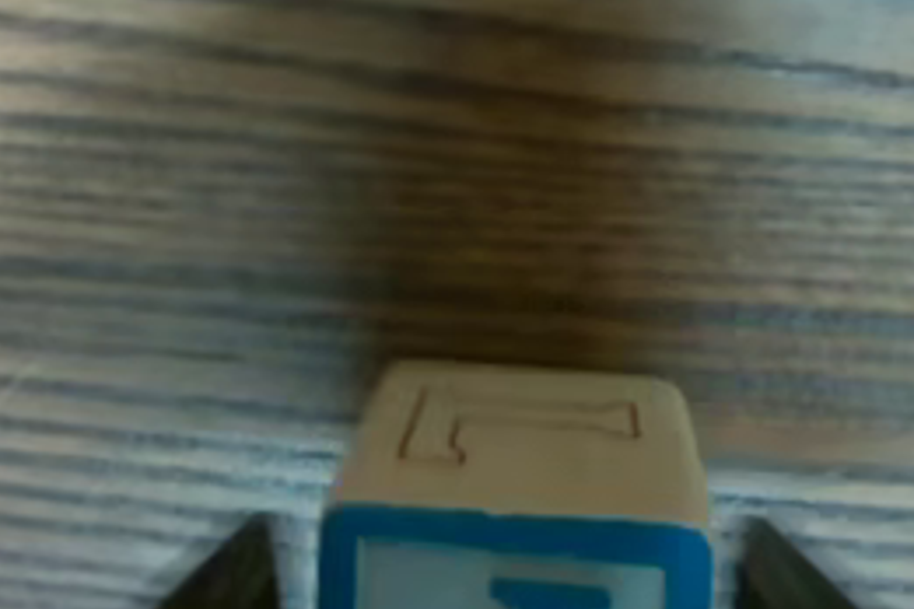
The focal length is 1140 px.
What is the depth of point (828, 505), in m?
0.114
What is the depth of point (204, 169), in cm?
11.2
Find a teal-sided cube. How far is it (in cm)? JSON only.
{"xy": [516, 582], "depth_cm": 8.3}
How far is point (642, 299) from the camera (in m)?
0.112
